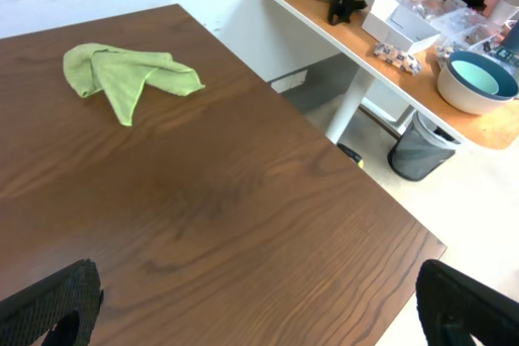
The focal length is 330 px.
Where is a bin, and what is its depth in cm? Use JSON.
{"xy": [421, 146], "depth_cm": 166.0}
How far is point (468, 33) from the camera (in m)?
1.007
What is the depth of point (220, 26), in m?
0.992
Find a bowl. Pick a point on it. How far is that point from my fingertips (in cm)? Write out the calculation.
Where the fingertips would meet: at (252, 286), depth: about 9.5 cm
Bowl: at (479, 79), depth: about 80.9 cm
Forward = object depth - fingertip depth = 80.9 - 9.5 = 71.4 cm
Right of the fingertips: about 56.5 cm
Down from the fingertips: about -25.1 cm
Distance = sqrt(forward^2 + right^2 + down^2) = sqrt(71.4^2 + 56.5^2 + (-25.1)^2) = 94.4 cm
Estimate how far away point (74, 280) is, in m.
0.083
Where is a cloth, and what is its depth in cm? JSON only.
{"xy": [125, 72], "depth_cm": 57.8}
